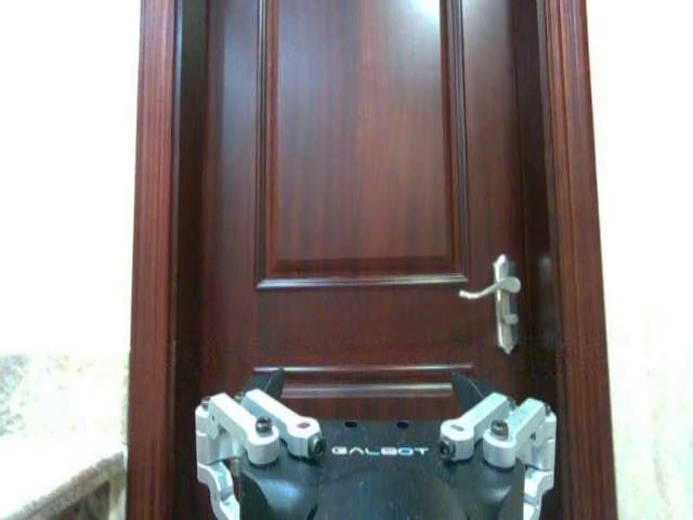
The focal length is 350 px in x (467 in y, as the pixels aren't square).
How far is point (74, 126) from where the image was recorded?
683 millimetres

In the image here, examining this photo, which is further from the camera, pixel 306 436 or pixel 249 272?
pixel 249 272

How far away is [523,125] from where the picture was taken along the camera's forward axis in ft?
2.29

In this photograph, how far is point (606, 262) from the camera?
0.60 metres

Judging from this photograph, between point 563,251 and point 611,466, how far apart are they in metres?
0.27

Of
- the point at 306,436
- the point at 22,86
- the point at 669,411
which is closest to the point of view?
the point at 306,436

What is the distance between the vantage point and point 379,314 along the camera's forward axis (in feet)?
2.35

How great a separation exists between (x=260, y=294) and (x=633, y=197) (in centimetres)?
70.2

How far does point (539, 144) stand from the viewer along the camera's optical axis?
65.1 centimetres

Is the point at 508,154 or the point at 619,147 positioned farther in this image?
the point at 508,154

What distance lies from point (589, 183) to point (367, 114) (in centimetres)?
42.3

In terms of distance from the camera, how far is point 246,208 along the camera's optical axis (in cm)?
74.5

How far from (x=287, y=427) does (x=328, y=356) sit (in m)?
0.59

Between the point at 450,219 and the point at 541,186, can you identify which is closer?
the point at 541,186

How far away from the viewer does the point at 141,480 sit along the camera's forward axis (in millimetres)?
600

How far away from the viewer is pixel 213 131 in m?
0.76

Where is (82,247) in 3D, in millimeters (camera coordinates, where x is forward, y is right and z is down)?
(660, -507, -19)

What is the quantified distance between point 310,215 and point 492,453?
0.64 meters

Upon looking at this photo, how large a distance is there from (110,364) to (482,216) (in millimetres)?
731

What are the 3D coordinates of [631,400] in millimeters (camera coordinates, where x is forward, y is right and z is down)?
(583, 466, 174)

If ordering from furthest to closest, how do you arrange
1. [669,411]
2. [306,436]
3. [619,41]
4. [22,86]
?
[22,86] > [619,41] > [669,411] > [306,436]

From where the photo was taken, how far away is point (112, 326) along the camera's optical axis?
64.4 cm

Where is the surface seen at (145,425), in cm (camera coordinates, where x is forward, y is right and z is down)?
(60.9, -35.9, 21.4)
